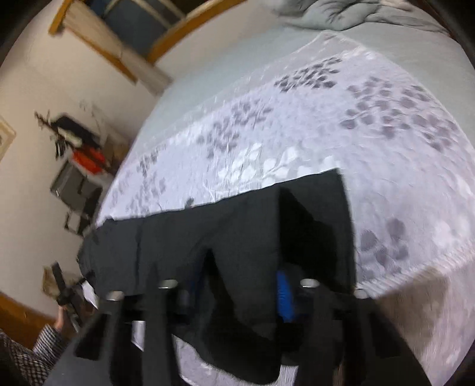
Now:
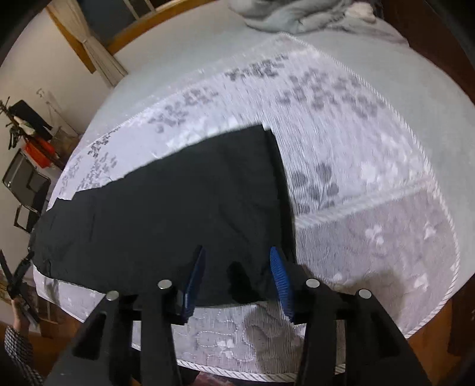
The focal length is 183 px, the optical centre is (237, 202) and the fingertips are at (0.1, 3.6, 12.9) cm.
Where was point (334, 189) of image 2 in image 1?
[403, 252]
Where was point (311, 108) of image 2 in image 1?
[380, 135]
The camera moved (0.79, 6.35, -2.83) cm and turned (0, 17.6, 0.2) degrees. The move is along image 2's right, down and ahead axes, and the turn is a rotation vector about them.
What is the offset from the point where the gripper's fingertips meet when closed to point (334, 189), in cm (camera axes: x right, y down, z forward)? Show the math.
Same point in image 1: (403, 252)
Lens distortion: too large to triangulate
Depth ~ 18.4 cm
Right of the camera ~ 10.9 cm
Down from the camera ~ -1.5 cm
Offset = (right, down, depth) - fingertips = (10.9, -1.5, 18.4) - (0.1, 3.6, 12.9) = (10.8, -5.1, 5.5) cm
Between the fingers? no
